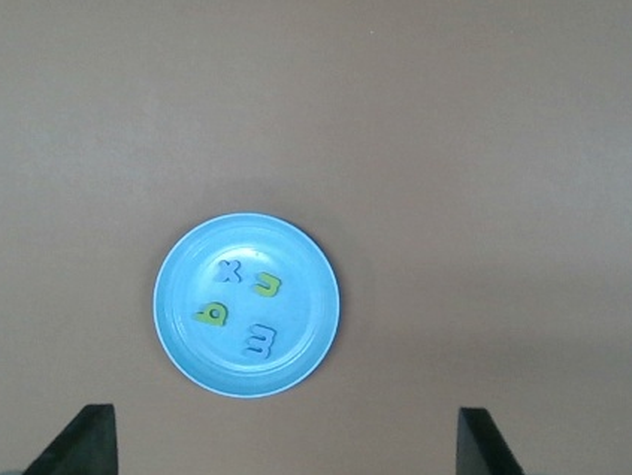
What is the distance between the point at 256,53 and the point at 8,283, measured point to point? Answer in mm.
376 millimeters
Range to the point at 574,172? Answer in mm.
644 millimeters
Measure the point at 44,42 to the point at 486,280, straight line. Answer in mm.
558 millimeters
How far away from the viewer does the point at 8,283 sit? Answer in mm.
646 millimeters
